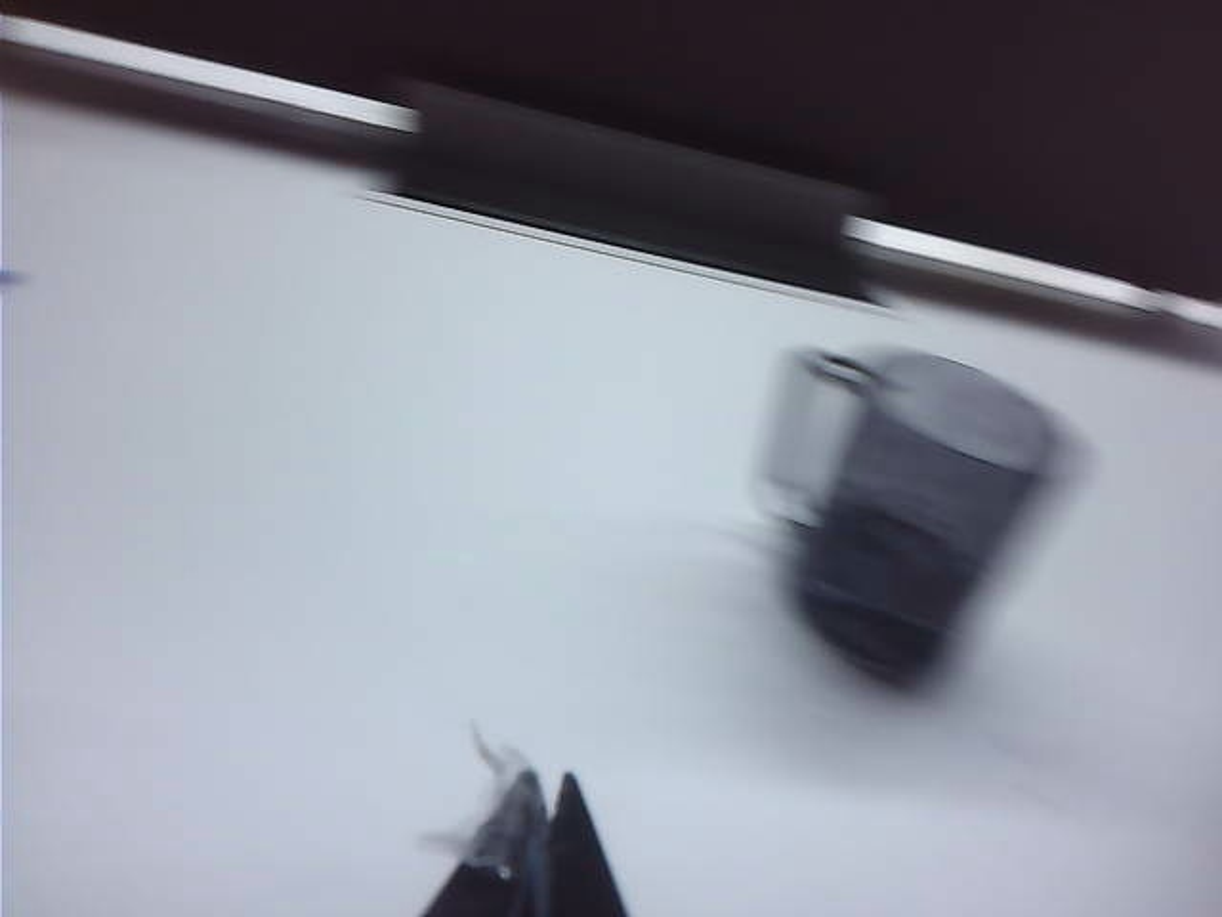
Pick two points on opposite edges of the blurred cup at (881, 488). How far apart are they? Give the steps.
Real size ~ 11.4 cm
Edges: (807, 621), (953, 361)
Apparent size = sqrt((953 - 807)**2 + (621 - 361)**2) = 298 px
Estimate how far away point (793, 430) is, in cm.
46.3
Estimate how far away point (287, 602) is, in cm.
28.4
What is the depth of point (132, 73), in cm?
66.0
